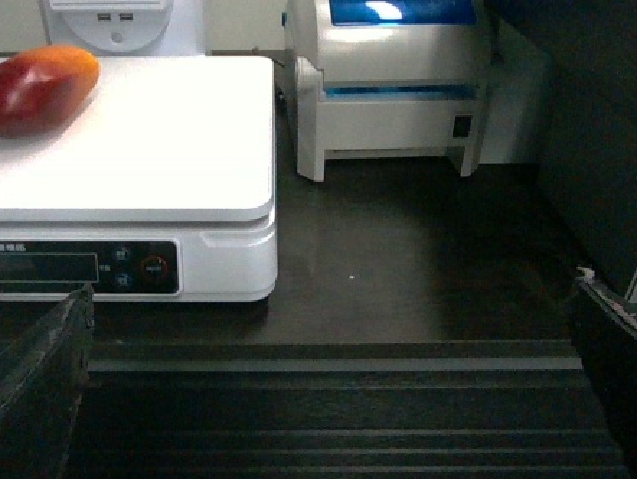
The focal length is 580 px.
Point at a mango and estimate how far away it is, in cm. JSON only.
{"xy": [33, 93], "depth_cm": 41.4}
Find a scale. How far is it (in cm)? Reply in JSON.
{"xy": [43, 234], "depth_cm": 36.3}
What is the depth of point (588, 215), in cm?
45.4
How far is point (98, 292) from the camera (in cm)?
37.2
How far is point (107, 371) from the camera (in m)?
0.39
